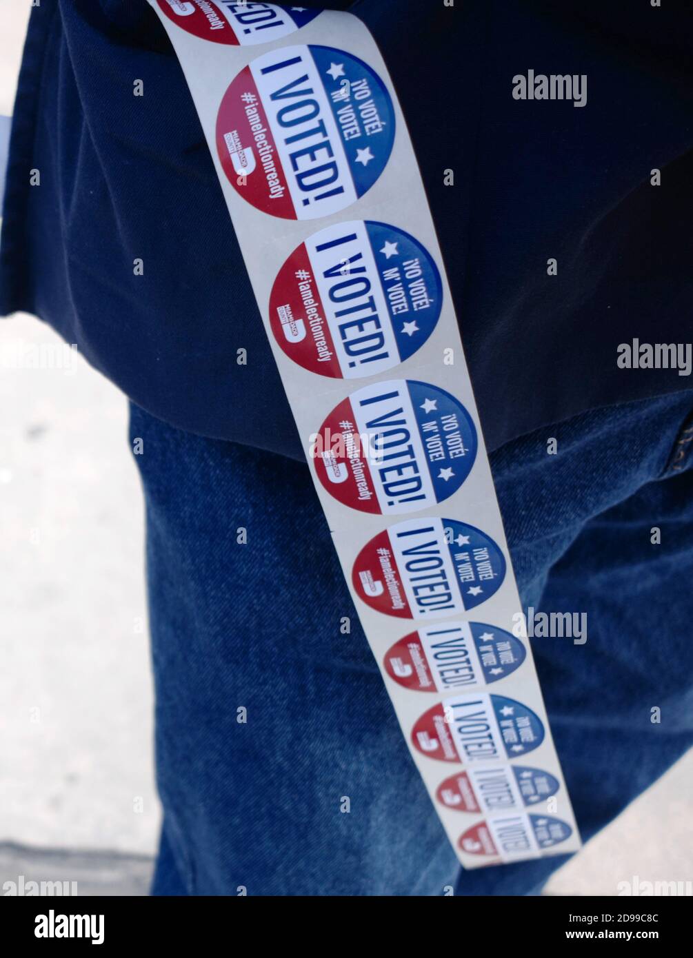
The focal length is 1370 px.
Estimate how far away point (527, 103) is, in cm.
36.4
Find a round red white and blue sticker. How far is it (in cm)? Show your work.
Pixel: (305, 130)
Edge pixels: (228, 178), (381, 83)
Size in pixels = sqrt((381 - 228)**2 + (178 - 83)**2) = 180 px
True size ~ 5.0 cm
Distance from the camera = focal length * true size / size in pixels = 1370 * 5.0 / 180 = 38.1 cm
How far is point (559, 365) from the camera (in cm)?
40.0
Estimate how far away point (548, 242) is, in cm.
36.8
